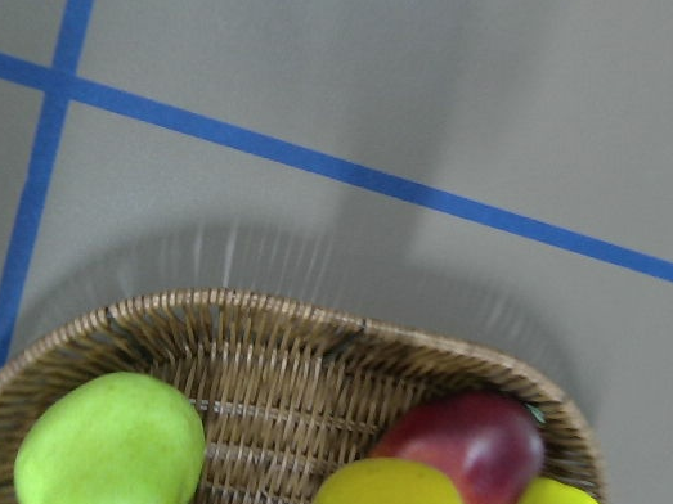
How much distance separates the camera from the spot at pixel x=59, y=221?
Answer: About 261 mm.
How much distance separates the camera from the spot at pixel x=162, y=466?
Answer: About 223 mm.
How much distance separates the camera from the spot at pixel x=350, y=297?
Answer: About 293 mm.
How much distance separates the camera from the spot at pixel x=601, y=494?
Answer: About 288 mm.
